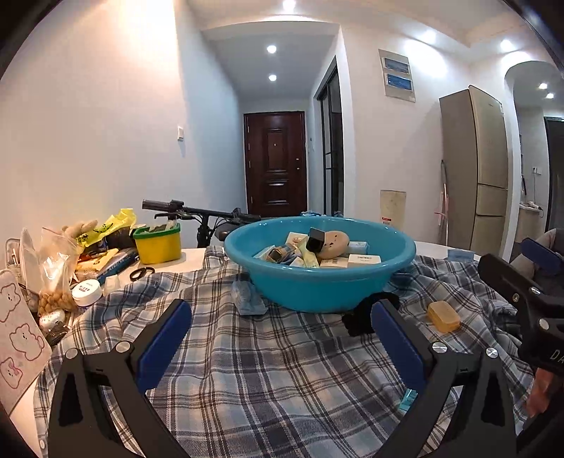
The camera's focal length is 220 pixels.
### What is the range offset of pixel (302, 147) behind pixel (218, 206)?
1.72 meters.

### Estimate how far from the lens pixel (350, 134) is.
1.56 meters.

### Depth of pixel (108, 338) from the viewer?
0.21 meters.

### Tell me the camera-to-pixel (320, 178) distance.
3.37 meters.

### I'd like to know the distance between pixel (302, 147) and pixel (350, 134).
2.59 meters.

